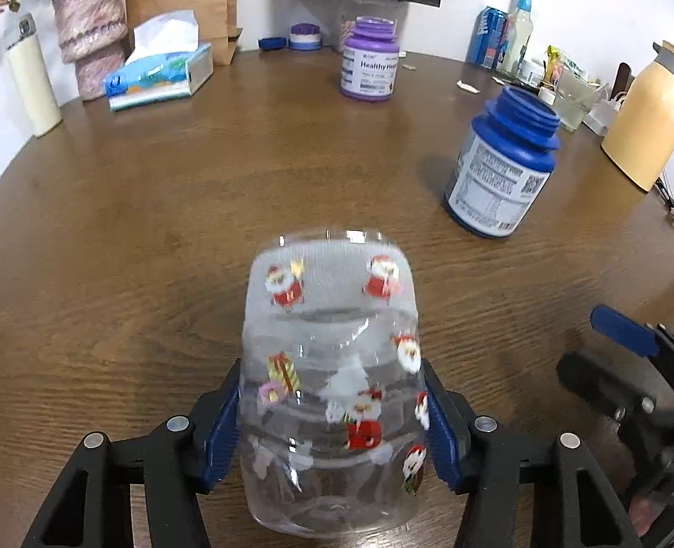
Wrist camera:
**Question:** Point to a purple jar, then give the depth in centimeters.
**Answer:** (x=371, y=62), 27 centimeters

**Question:** depth from camera for the open blue jar
A rough figure will do. Tell me briefly.
**Answer:** 15 centimeters.

**Question:** Give a pixel on the table, and its distance along the optical axis in centimeters.
**Answer:** (x=183, y=192), 21 centimeters

